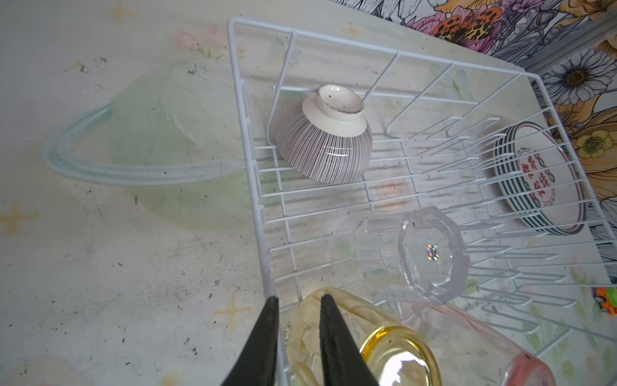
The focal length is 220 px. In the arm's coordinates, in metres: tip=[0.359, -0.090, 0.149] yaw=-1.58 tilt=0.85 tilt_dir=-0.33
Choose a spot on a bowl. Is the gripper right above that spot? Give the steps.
Bowl: pixel (324, 138)
Going straight down, the gripper lands at: (252, 285)
Gap right in the image: about 0.049 m
Gap up in the image: about 0.123 m
Image right, in the arm's axes = (cos(yaw), sin(yaw)) = (cos(-1.58), sin(-1.58)) = (-0.009, -1.000)
Image up, in the arm's axes = (-sin(yaw), cos(yaw)) = (1.000, -0.009)
Move = gap right * image right + gap up * image up = 0.049 * (-0.009, -1.000) + 0.123 * (1.000, -0.009) = (0.123, -0.050) m
New position = tip + move = (0.359, -0.090) + (0.123, -0.050) = (0.482, -0.140) m
Distance to move = sqrt(0.123^2 + (-0.050)^2) = 0.133 m
Lined up (within 0.02 m)? 0.133 >= 0.02, so no
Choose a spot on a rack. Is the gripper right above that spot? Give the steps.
Rack: pixel (433, 161)
Going straight down, the gripper lands at: (252, 285)
Gap right in the image: about 0.290 m
Gap up in the image: about 0.169 m
Image right, in the arm's axes = (cos(yaw), sin(yaw)) = (cos(-1.58), sin(-1.58)) = (-0.009, -1.000)
Image up, in the arm's axes = (-sin(yaw), cos(yaw)) = (1.000, -0.009)
Move = gap right * image right + gap up * image up = 0.290 * (-0.009, -1.000) + 0.169 * (1.000, -0.009) = (0.166, -0.292) m
New position = tip + move = (0.359, -0.090) + (0.166, -0.292) = (0.525, -0.382) m
Distance to move = sqrt(0.166^2 + (-0.292)^2) = 0.336 m
Lined up (within 0.02 m)? 0.336 >= 0.02, so no
